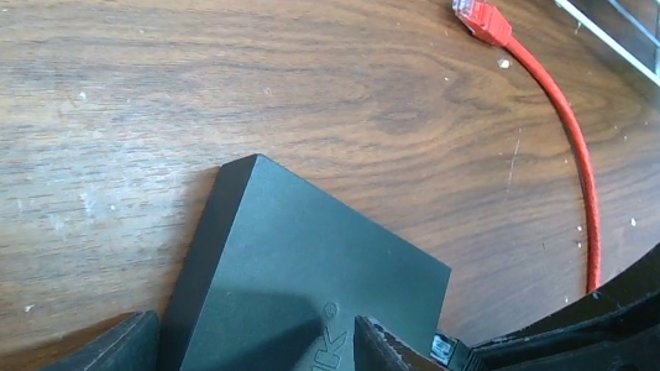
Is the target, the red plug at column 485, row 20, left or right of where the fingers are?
right
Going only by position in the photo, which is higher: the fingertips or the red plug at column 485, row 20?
the red plug at column 485, row 20
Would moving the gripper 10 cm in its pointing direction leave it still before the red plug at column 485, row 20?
yep
